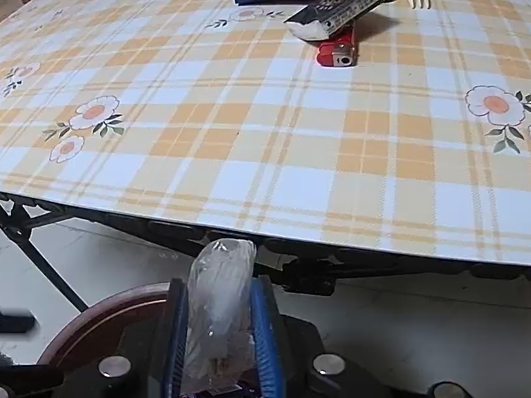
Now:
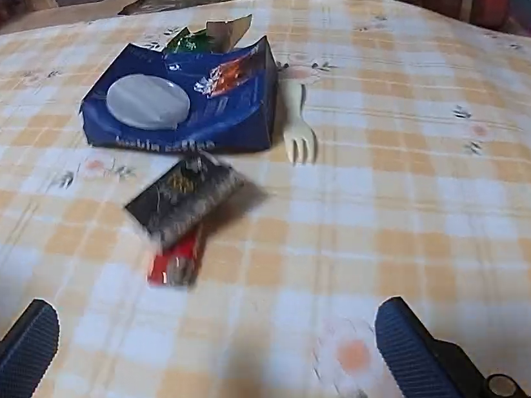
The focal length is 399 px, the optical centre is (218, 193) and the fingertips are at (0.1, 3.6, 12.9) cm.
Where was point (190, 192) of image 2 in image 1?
[344, 0]
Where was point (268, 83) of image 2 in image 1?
out of view
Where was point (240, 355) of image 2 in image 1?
[407, 101]
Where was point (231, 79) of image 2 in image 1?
out of view
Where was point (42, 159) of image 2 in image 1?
[192, 16]
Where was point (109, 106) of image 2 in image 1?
out of view
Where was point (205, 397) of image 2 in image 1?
[385, 125]
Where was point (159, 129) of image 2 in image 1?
out of view
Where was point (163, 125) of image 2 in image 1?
out of view
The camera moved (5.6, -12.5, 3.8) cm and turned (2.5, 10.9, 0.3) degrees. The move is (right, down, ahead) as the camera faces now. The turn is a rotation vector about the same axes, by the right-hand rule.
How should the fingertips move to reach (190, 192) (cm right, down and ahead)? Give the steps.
Match in image 1: (344, 0)
Lens distortion: too large to triangulate
Depth ≈ 23.1 cm
Right of the camera = (x - centre x) · depth / focal length = (190 - 218) · 23.1 / 399 = -1.6 cm
Down from the camera = (y - centre y) · depth / focal length = (192 - 193) · 23.1 / 399 = -0.1 cm
From the fingertips = (right, down, depth) - fingertips = (-1.6, -0.1, 23.1) - (0.1, 3.6, 12.9) = (-1.7, -3.7, 10.2) cm
Would the fingertips close on that exact spot? no
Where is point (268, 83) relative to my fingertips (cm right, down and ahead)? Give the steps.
Match in image 1: out of view, so can't triangulate
Depth ≈ 30.1 cm
Right of the camera ≈ 3.9 cm
Down from the camera ≈ -8.6 cm
From the fingertips = (right, down, depth) - fingertips = (3.9, -8.6, 30.1) - (0.1, 3.6, 12.9) = (3.8, -12.2, 17.2) cm
Would the fingertips close on that exact spot? no
